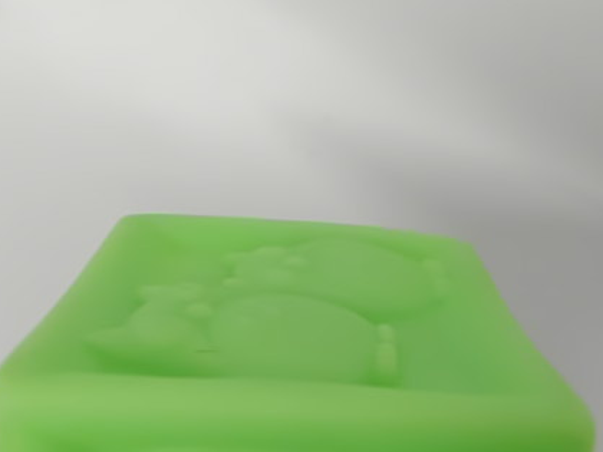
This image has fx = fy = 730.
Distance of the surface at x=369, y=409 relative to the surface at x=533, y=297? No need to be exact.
171 mm
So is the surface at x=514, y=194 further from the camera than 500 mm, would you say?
no
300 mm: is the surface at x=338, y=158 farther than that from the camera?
no
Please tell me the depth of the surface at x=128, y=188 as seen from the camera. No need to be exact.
218 mm
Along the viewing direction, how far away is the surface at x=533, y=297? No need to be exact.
229 mm
